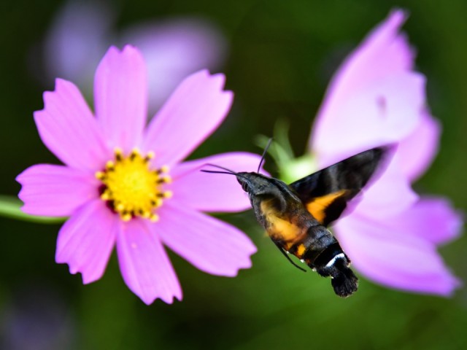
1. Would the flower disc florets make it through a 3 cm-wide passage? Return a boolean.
true
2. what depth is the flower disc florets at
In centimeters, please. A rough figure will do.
23 cm
